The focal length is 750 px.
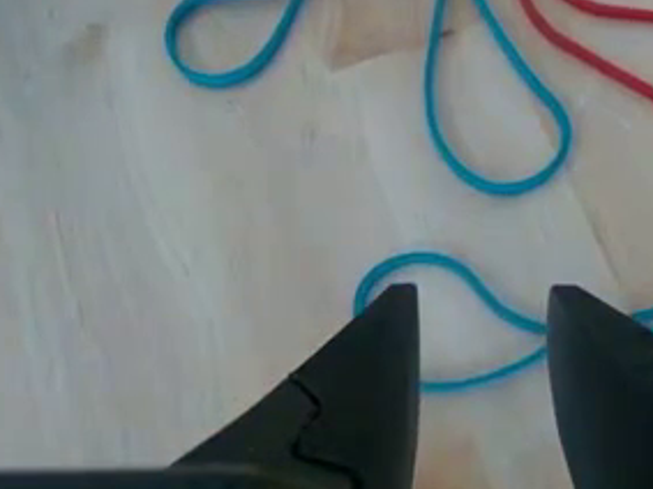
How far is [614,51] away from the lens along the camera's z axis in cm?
17.6

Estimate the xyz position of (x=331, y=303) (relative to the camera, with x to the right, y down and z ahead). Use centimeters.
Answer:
(0.2, 1.3, 17.0)

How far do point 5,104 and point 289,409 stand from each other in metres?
0.152

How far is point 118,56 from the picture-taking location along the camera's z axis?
0.630 feet

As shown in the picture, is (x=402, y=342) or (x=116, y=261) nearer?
(x=402, y=342)

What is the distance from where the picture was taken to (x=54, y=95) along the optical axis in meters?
0.192

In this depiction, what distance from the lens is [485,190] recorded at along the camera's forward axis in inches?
6.73

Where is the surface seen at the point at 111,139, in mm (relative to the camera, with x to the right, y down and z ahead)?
(-51, -26, 187)

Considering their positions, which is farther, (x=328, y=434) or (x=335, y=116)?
(x=335, y=116)

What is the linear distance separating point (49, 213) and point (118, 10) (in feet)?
0.181

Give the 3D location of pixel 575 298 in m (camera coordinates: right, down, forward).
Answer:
(0.033, 0.007, 0.098)

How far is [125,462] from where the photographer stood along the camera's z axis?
16.8 cm

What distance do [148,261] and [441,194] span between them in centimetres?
6.9

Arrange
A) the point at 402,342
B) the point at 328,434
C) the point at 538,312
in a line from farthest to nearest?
the point at 538,312
the point at 402,342
the point at 328,434

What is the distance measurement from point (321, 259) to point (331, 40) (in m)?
0.056

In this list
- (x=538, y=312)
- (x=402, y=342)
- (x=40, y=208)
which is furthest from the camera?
(x=40, y=208)

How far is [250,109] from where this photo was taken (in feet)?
0.605

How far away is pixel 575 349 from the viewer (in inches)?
3.51

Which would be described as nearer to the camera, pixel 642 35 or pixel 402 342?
pixel 402 342

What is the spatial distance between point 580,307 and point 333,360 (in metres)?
0.035

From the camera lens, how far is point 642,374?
73mm

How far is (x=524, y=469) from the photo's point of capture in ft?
0.513
